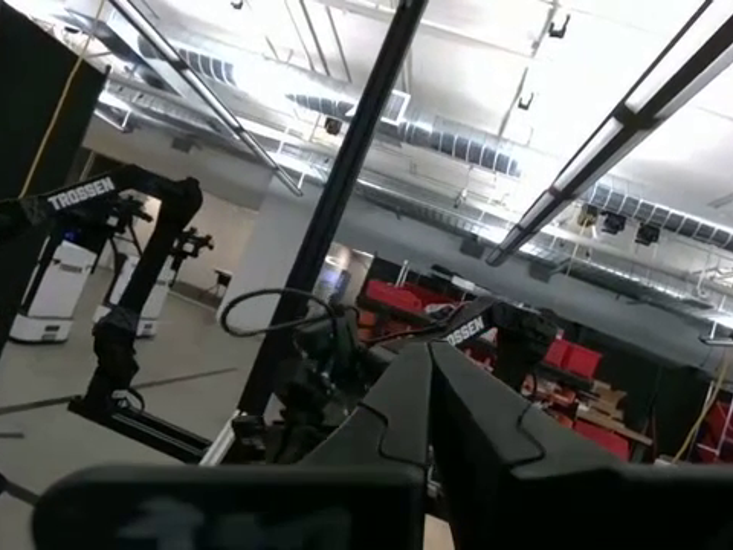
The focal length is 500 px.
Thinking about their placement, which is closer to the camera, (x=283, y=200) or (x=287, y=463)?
(x=287, y=463)

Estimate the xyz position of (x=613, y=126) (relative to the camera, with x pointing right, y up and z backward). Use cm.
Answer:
(111.4, 67.3, -220.0)

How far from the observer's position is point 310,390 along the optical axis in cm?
53.9

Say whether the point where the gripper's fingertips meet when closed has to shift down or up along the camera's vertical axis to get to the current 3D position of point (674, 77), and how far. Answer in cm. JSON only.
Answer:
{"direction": "up", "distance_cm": 73.0}

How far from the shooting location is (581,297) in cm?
468.0

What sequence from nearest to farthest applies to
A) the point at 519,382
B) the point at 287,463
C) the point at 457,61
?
the point at 287,463
the point at 519,382
the point at 457,61

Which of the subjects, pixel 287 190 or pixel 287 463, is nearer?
pixel 287 463

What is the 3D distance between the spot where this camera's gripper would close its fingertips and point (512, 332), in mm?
666

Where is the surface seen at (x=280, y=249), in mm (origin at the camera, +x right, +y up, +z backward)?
(-888, 260, -5139)

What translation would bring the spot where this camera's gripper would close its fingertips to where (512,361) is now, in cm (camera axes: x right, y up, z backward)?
(20.8, -11.1, -63.4)

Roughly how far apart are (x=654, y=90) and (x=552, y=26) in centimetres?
106.9

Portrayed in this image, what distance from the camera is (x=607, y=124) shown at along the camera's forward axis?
7.423ft

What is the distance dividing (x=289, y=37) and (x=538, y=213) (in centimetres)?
231.4

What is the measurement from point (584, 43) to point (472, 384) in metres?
3.181

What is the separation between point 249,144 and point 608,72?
3.351 meters

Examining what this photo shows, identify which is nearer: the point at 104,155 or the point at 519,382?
the point at 519,382

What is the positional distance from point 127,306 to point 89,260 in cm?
332.2

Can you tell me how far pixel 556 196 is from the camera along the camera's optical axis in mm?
3210

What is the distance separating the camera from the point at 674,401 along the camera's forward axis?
13.750ft

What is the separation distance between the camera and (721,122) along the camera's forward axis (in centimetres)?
296.7

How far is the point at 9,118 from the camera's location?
74.35 inches

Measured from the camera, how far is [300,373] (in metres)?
0.537

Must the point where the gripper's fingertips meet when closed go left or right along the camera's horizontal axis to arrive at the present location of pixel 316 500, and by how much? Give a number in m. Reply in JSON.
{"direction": "left", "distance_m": 0.017}

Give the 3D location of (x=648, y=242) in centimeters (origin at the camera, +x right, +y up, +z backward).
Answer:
(255.7, 29.9, -440.9)

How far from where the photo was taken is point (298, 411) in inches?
21.32

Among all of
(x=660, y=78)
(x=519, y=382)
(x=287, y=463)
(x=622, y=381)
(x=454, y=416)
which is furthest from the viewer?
(x=622, y=381)

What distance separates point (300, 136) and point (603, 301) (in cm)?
332.9
